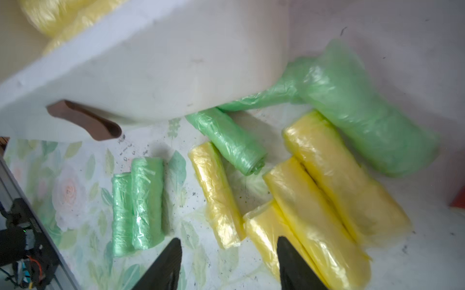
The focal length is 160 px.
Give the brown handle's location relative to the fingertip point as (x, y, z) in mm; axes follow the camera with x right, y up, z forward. (-89, 65, 19)
